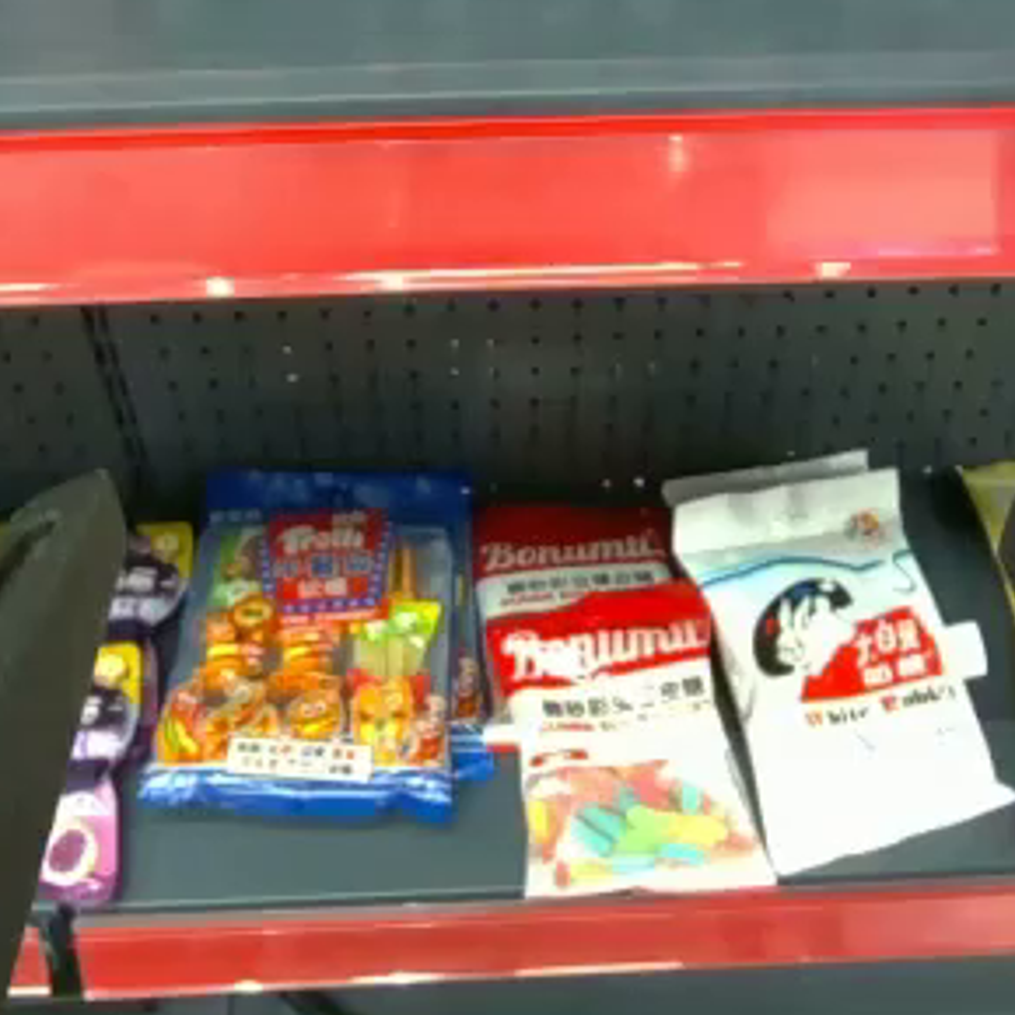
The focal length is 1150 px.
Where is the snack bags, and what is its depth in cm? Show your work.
Pixel: (313, 638)
Edge pixels: (175, 637), (458, 648)
Size in pixels = sqrt((458 - 175)^2 + (648 - 637)^2) = 283 px
Actual size: about 16.3 cm
Depth = focal length * actual size / size in pixels = 1150 * 16.3 / 283 = 66.2 cm
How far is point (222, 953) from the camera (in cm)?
57.5
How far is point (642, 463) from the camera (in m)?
0.76
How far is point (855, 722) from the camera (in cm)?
60.9
